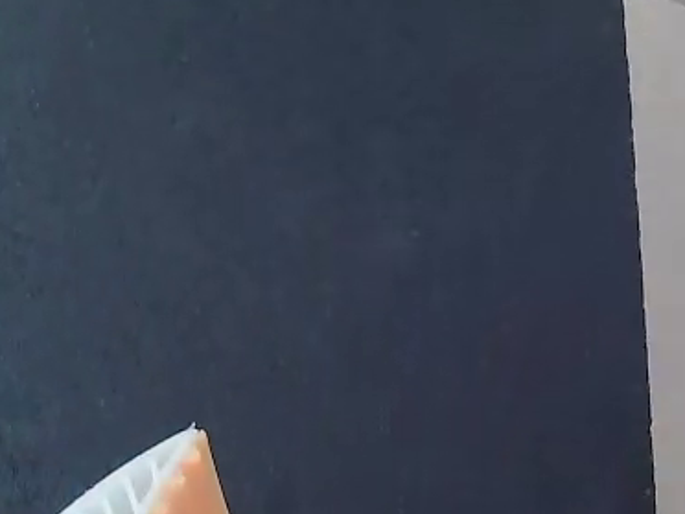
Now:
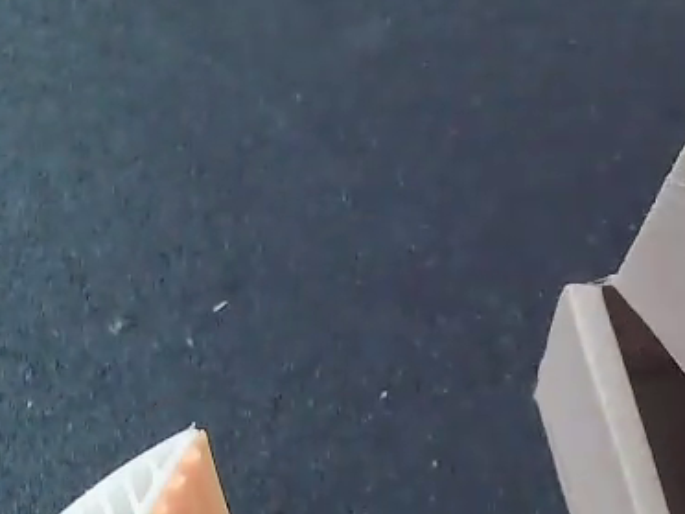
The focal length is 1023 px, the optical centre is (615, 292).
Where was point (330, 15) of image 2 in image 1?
[354, 222]
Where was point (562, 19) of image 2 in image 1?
[583, 235]
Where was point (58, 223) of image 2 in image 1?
[95, 431]
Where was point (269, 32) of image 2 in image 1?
[293, 237]
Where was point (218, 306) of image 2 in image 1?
out of view
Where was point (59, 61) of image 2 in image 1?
[77, 250]
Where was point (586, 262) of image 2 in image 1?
[607, 491]
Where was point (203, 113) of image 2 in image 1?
[233, 325]
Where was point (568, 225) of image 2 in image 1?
[590, 455]
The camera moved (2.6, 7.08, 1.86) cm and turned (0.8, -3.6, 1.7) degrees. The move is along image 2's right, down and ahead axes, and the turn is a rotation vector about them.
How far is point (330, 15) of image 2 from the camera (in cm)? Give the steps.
Match in image 1: (354, 222)
Lens distortion: too large to triangulate
Depth: about 29.5 cm
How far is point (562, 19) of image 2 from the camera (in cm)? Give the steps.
Match in image 1: (583, 235)
Lens distortion: too large to triangulate
Depth: about 30.5 cm
